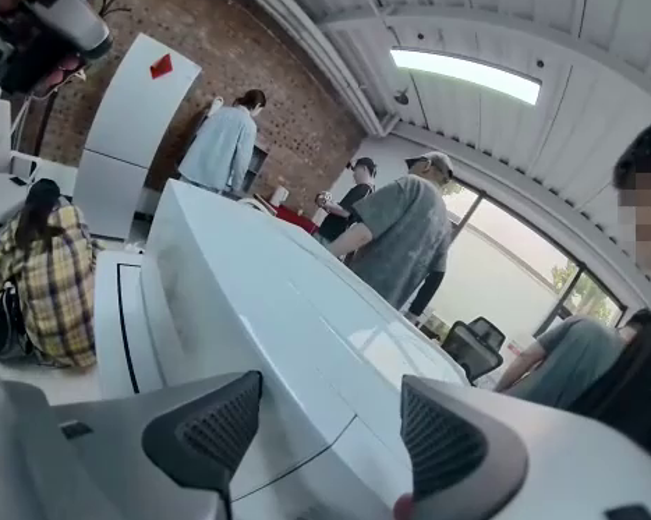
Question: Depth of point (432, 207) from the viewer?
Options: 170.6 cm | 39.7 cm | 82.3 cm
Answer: 82.3 cm

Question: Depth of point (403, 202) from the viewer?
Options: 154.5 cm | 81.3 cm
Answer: 81.3 cm

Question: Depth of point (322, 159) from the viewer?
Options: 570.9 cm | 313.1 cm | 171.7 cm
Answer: 313.1 cm

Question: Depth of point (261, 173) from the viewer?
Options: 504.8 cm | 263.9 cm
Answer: 263.9 cm

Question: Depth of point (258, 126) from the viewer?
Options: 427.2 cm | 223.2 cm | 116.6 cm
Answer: 223.2 cm

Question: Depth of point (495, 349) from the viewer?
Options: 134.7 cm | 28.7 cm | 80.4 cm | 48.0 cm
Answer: 134.7 cm

